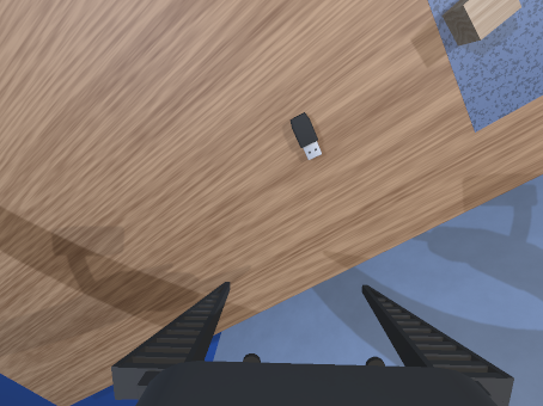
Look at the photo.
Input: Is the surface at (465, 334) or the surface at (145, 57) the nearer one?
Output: surface at (145, 57)
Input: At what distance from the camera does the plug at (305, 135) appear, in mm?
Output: 198
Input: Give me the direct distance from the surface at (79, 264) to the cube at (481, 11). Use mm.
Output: 407
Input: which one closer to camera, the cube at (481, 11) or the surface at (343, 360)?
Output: cube at (481, 11)
